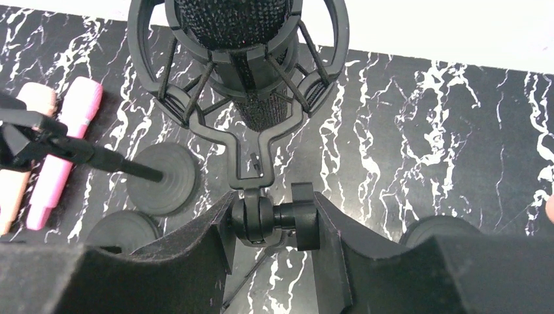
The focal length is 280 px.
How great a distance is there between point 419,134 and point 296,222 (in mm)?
338

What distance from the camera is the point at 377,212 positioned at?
0.37m

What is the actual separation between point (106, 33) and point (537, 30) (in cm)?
63.8

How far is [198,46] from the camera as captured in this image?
108mm

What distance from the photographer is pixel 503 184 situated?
1.180ft

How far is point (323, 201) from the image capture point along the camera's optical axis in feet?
0.40

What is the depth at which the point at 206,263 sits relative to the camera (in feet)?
0.24

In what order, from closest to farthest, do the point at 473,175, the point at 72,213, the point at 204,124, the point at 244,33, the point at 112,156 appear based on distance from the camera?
1. the point at 244,33
2. the point at 204,124
3. the point at 112,156
4. the point at 473,175
5. the point at 72,213

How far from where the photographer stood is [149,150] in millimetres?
417

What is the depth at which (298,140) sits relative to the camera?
0.41 metres

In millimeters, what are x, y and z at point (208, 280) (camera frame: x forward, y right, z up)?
(78, -19, -33)

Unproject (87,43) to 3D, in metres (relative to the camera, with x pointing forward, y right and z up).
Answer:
(0.498, -0.337, 0.207)

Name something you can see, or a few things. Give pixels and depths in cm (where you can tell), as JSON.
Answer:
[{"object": "ring-shaped shock mount", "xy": [196, 85]}, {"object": "black microphone", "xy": [235, 33], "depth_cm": 10.1}]

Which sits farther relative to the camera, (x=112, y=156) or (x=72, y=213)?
(x=72, y=213)

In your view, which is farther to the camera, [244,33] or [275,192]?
[275,192]

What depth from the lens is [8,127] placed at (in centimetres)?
20.3

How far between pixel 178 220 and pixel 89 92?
243mm

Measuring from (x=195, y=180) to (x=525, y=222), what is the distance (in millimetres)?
429
